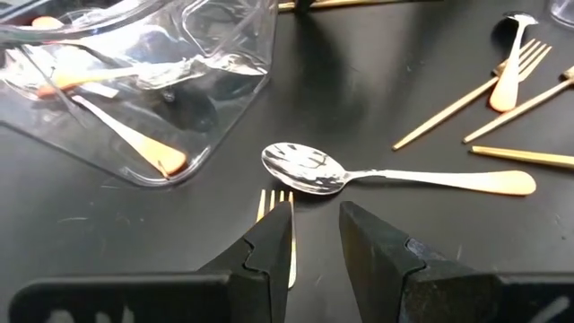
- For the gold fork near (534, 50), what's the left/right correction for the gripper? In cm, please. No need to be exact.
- right 22 centimeters
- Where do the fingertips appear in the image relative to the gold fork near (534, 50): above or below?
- below
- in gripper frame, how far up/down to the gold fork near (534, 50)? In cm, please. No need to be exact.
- up 6 centimeters
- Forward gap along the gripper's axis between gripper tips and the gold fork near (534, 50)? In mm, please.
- 194 millimeters
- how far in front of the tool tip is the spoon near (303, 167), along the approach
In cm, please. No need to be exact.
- 6 centimeters
